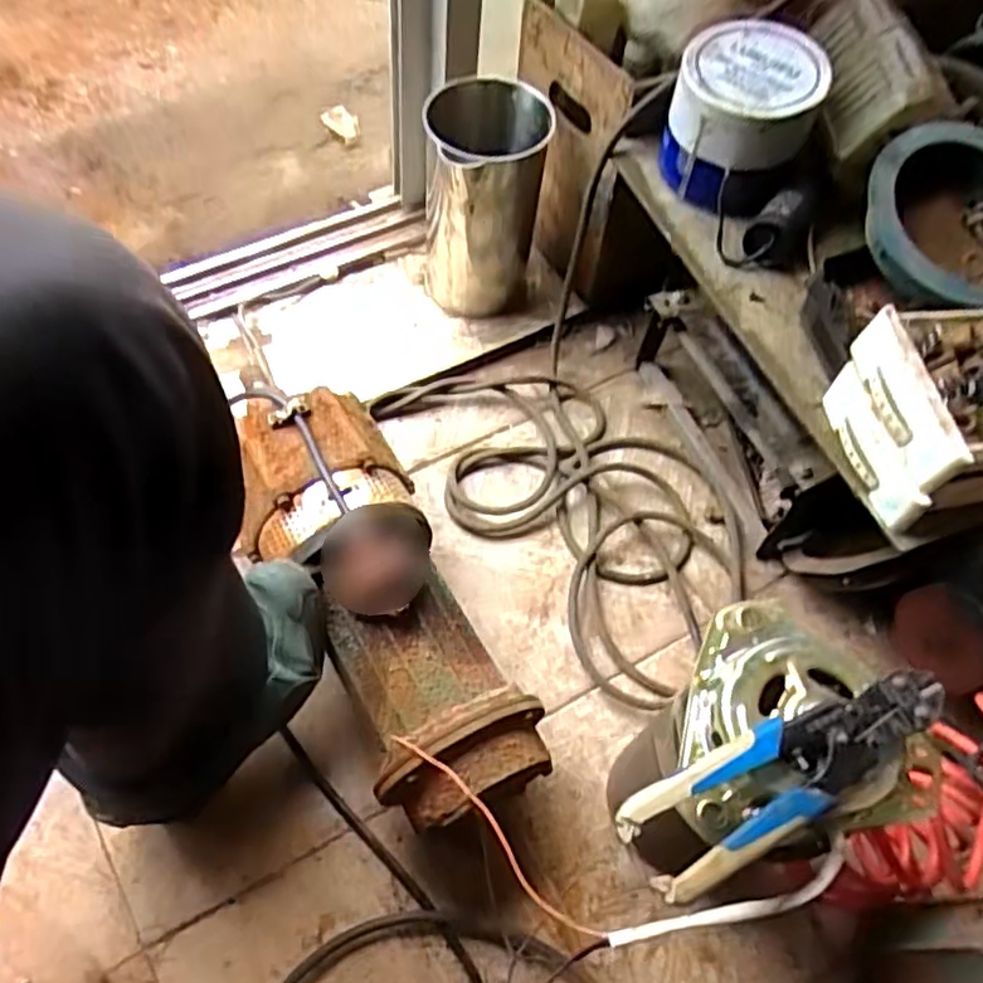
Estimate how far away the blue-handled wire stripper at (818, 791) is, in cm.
43.5
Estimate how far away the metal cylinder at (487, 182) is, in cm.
83.7
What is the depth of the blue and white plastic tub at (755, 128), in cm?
67.5
